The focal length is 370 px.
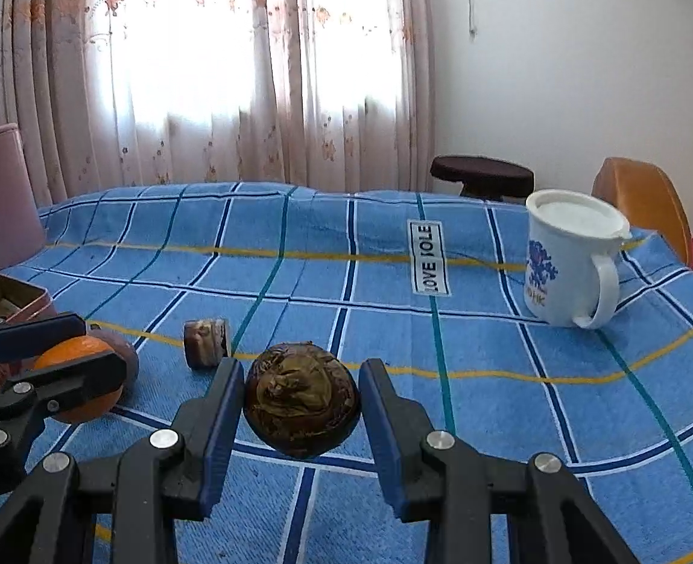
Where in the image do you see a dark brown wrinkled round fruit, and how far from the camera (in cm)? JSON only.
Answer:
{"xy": [302, 403], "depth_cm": 10.8}

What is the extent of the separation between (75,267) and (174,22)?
1.084 m

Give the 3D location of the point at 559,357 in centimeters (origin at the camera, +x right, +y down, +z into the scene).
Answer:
(16.8, 5.9, 25.2)

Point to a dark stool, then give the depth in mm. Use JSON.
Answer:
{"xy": [482, 174], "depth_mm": 1830}

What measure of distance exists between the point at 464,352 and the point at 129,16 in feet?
4.298

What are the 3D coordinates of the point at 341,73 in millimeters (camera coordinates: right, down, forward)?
(-1, -1040, 1655)

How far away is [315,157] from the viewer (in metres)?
1.680

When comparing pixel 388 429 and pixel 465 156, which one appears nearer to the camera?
pixel 388 429

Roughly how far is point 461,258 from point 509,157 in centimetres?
217.7

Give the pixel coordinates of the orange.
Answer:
(98, 406)

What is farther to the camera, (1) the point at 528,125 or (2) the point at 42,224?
(1) the point at 528,125

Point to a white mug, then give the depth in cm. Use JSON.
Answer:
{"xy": [568, 261], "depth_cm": 25.8}

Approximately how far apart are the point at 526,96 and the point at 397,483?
2.500 m

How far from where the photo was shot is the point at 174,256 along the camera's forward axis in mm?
399

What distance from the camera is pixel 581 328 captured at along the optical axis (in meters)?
0.280

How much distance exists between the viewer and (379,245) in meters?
0.383

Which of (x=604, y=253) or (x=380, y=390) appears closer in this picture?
(x=380, y=390)

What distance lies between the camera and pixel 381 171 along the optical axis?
2.113 meters

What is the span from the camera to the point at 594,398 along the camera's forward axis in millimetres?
207

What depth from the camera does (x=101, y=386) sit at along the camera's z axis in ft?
0.398

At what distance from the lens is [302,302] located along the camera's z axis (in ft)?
1.056
